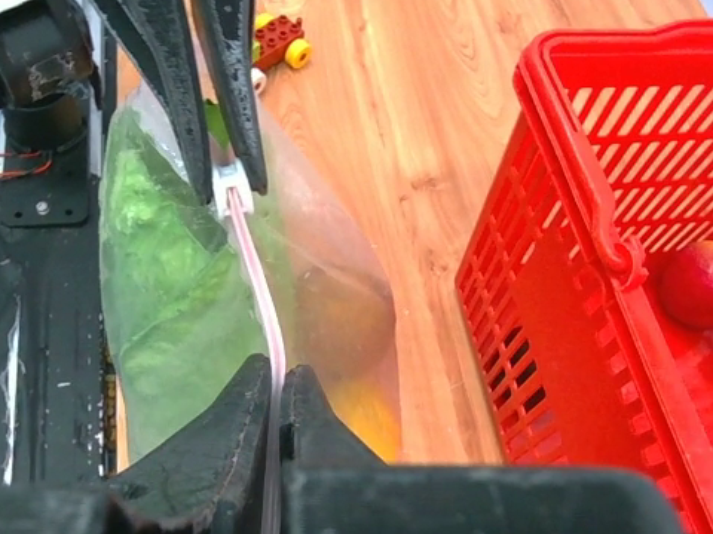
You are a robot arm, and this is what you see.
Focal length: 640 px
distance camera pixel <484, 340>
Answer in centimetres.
About 49.4 centimetres
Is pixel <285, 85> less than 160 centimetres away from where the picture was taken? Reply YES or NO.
YES
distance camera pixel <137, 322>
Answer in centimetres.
About 19.5 centimetres
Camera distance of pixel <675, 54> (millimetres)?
About 393 millimetres
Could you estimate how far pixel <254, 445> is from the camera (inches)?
About 3.7 inches
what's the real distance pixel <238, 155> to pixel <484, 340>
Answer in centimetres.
About 36.3 centimetres
